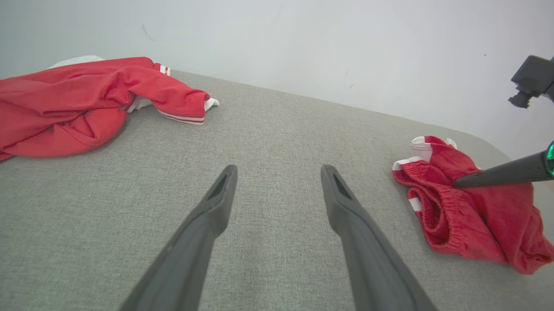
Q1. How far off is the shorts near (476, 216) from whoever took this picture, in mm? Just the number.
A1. 202

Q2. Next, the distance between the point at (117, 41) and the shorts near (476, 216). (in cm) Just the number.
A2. 74.9

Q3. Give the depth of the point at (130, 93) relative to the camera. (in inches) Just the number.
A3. 9.2

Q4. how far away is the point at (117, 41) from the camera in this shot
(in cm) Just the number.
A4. 50.8

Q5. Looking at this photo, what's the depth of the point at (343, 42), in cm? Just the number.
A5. 55.2

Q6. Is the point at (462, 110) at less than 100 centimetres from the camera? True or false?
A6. True

